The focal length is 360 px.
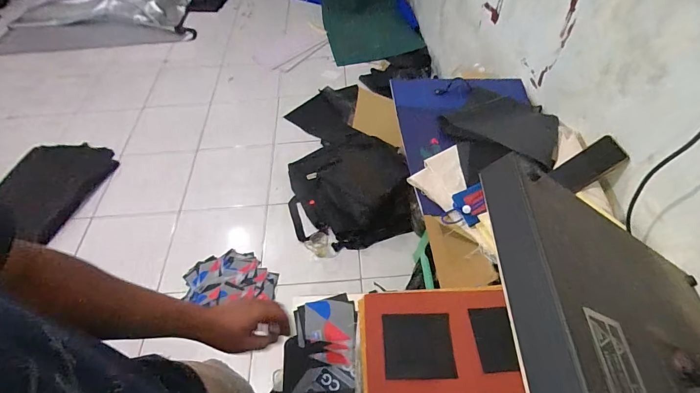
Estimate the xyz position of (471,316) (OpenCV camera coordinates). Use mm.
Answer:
(181, 180, 546)

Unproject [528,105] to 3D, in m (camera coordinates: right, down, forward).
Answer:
(0.538, -0.276, 1.099)

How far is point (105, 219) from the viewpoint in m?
1.614

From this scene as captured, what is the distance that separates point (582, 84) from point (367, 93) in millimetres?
1255

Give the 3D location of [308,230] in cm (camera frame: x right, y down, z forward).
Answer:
(-17.5, 14.4, 152.5)

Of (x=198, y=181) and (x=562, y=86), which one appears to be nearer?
(x=562, y=86)

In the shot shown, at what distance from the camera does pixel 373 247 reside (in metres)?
1.487

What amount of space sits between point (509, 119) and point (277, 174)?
1.134m

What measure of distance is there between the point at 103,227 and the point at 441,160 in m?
1.508

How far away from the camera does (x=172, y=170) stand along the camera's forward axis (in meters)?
1.971

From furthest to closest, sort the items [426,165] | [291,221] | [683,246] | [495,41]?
1. [291,221]
2. [495,41]
3. [426,165]
4. [683,246]

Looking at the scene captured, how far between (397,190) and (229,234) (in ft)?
2.602

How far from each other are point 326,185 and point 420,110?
63.6 cm

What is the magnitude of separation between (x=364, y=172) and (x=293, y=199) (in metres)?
0.343

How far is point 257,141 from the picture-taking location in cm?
199.1

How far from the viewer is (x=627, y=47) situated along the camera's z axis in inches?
29.70

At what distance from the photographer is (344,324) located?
2.267 feet

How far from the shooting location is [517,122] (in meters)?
1.103

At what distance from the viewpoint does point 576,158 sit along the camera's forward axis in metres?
0.858

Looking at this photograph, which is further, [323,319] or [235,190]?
[235,190]

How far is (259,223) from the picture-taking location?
1655mm

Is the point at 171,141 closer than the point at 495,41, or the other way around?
the point at 495,41

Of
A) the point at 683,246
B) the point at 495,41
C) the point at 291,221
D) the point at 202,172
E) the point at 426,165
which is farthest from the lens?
the point at 202,172
